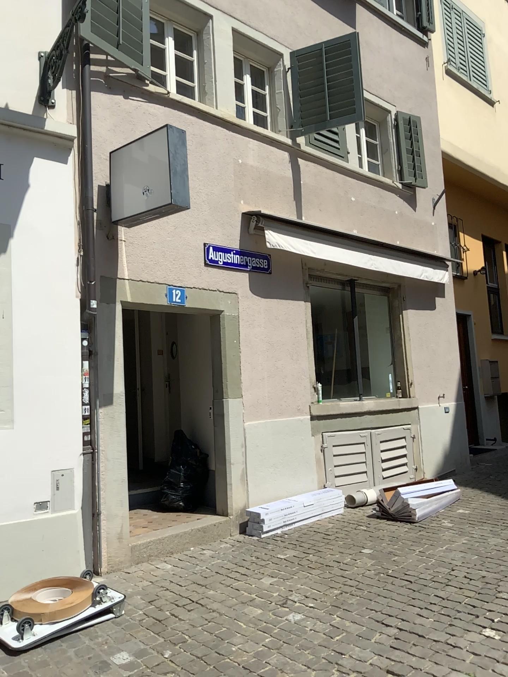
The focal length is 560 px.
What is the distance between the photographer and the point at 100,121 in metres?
4.71

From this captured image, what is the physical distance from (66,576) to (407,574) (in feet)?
7.89

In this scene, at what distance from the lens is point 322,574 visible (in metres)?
4.04

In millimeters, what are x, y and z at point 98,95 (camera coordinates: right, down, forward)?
(-1322, -2031, 4746)

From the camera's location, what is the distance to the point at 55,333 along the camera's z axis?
4.18 meters

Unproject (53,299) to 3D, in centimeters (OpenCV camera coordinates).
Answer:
(-150, -28, 419)

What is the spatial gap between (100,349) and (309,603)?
238cm

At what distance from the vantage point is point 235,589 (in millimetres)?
3820

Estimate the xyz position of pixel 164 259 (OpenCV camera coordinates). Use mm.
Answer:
(-804, -684, 4984)

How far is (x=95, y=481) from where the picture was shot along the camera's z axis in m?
4.30

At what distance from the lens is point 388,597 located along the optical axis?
11.7ft

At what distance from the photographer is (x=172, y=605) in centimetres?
360

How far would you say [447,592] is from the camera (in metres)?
3.54

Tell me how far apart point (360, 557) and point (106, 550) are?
6.35 feet

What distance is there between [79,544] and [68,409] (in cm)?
99

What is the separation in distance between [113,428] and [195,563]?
1229mm

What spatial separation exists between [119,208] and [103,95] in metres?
1.26

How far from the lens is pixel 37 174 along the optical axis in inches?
166
